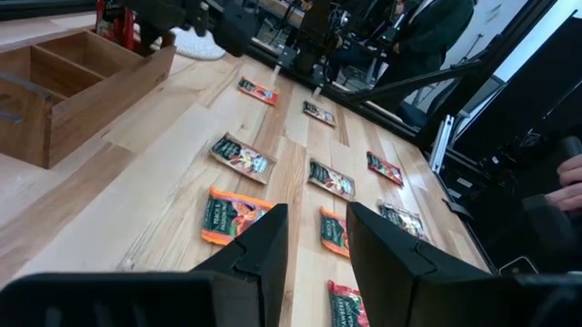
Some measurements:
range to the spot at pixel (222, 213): 27.2 cm
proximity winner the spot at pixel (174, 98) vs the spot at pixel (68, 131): the spot at pixel (68, 131)
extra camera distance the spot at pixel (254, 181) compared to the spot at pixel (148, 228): 10.9 cm
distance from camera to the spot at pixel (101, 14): 32.6 cm
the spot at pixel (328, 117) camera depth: 62.0 cm
